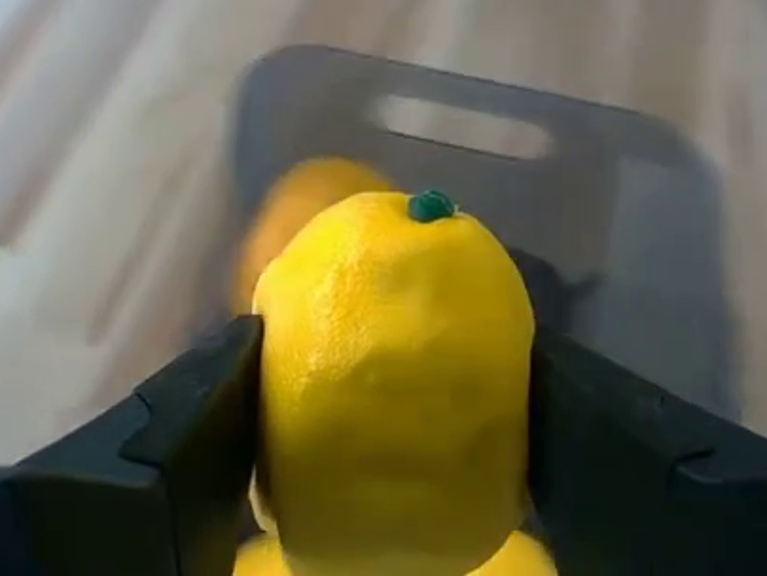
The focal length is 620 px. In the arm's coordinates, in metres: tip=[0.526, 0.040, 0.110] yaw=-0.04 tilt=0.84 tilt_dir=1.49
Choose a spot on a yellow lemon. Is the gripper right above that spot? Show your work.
Yellow lemon: pixel (394, 359)
Spot straight below the gripper: (388, 347)
Gap right in the image ≈ -0.003 m
Gap up in the image ≈ -0.010 m
Image right, in the arm's axes = (cos(yaw), sin(yaw)) = (cos(-0.04), sin(-0.04)) = (0.999, -0.040)
Image up, in the arm's axes = (-sin(yaw), cos(yaw)) = (0.040, 0.999)
Move = gap right * image right + gap up * image up = -0.003 * (0.999, -0.040) + (-0.010) * (0.040, 0.999) = (-0.003, -0.010) m
Goal = tip + move = (0.526, 0.040) + (-0.003, -0.010) = (0.523, 0.030) m
Distance to move = sqrt((-0.003)^2 + (-0.010)^2) = 0.010 m
Lined up (within 0.02 m)? 0.010 < 0.02, so yes
